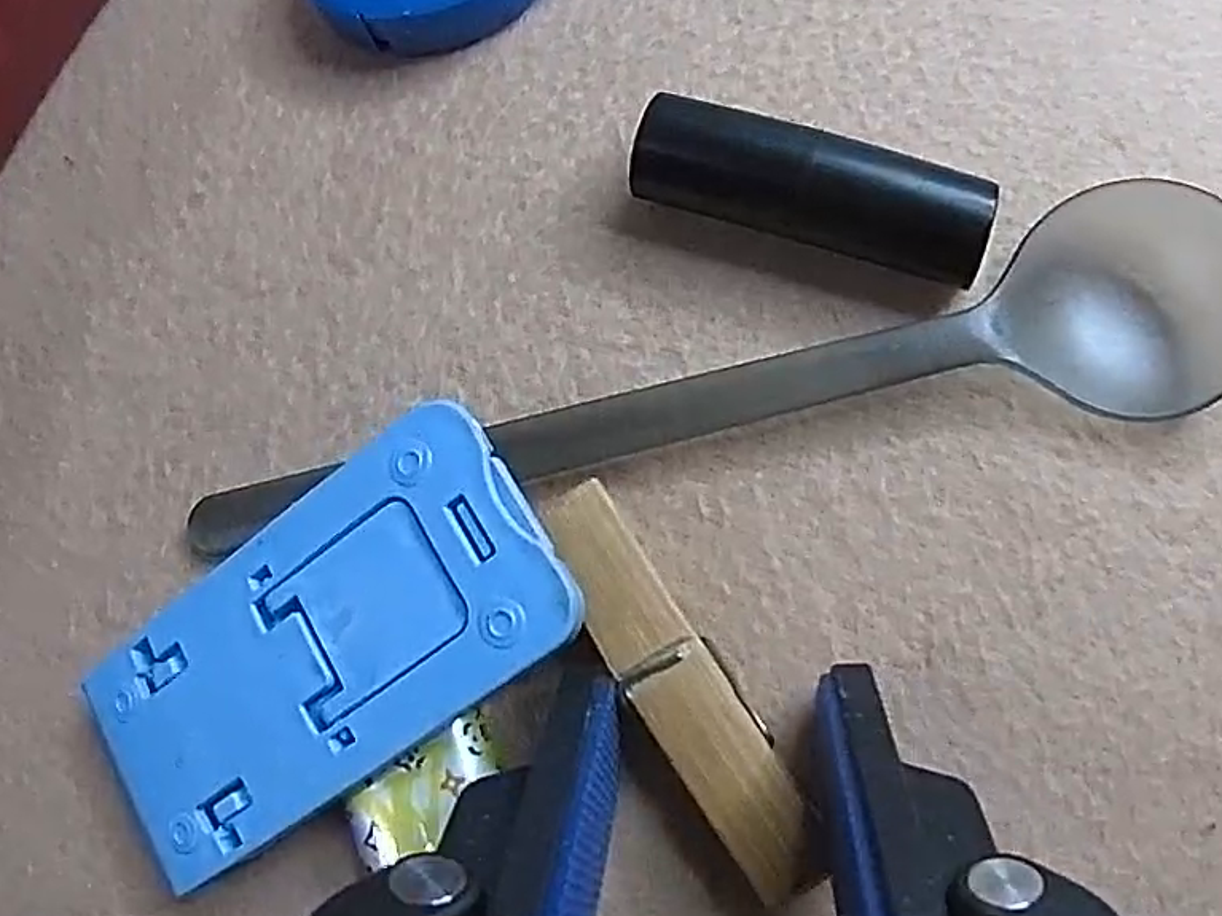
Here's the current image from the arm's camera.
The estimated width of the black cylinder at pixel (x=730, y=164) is 1.6 cm.
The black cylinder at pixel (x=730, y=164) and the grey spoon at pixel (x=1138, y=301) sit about 6.2 cm from each other.
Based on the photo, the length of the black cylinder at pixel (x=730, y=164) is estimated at 5.1 cm.
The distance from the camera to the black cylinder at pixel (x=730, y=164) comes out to 13.4 cm.
